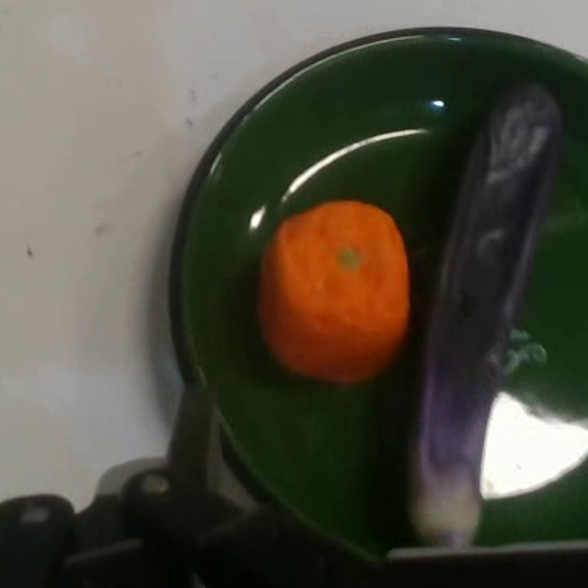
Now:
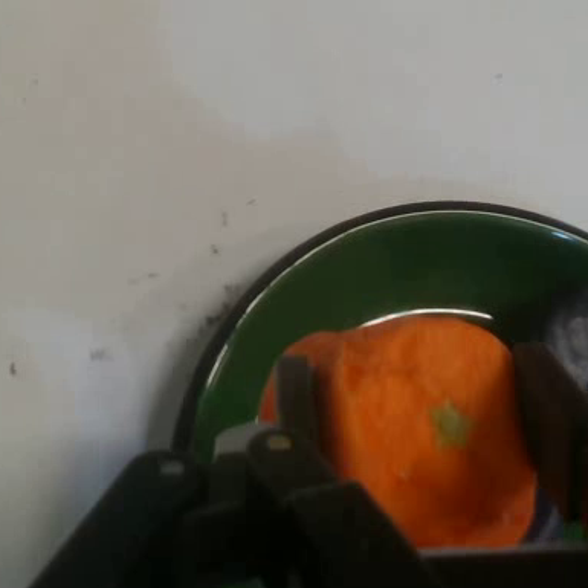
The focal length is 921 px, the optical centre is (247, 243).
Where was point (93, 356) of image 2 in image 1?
[98, 231]
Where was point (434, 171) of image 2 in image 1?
[378, 17]
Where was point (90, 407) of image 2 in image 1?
[103, 270]
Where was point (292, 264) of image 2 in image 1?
[253, 111]
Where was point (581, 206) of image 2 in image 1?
[520, 21]
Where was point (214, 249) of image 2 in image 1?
[189, 121]
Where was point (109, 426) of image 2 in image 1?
[121, 283]
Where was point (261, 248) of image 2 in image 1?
[231, 112]
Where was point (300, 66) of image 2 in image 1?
out of view
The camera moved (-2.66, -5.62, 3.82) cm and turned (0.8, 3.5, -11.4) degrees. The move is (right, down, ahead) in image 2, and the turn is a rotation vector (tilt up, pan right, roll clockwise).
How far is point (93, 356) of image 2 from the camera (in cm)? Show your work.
Match in image 1: (98, 231)
Lens distortion: small
Corrected for the turn = (98, 231) rotated by (-0.8, -3.5, 11.4) degrees = (44, 209)
Shift in y = 209 - 356 = -147 px
Pixels from centre = 209 - 243 = -34 px
Depth = (focal length * move down - pixels from centre * move ahead) / shift = (921 * (-5.62) - (-34) * 3.82) / (-147) = (-5176.02 - (-129.88)) / (-147) = -5046.14 / (-147) = 34.3 cm
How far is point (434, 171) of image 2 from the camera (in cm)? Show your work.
Match in image 1: (378, 17)
Lens distortion: small
Corrected for the turn = (378, 17) rotated by (-0.8, -3.5, 11.4) degrees = (361, 57)
Shift in y = 57 - 171 = -114 px
Pixels from centre = 57 - 243 = -186 px
Depth = (focal length * move down - pixels from centre * move ahead) / shift = (921 * (-5.62) - (-186) * 3.82) / (-114) = (-5176.02 - (-710.52)) / (-114) = -4465.5 / (-114) = 39.2 cm
